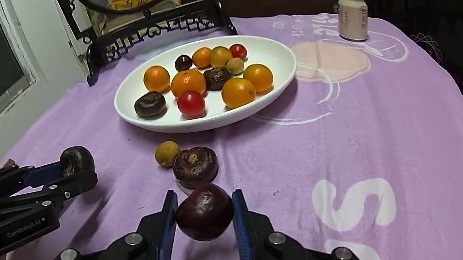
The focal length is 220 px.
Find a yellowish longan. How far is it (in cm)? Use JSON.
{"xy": [167, 153], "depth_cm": 20.8}
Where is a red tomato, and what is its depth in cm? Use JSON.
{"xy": [191, 104], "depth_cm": 23.9}
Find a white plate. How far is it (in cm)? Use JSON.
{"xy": [281, 55], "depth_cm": 29.2}
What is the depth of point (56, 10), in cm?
101.4
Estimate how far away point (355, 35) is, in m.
0.330
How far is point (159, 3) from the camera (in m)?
0.460
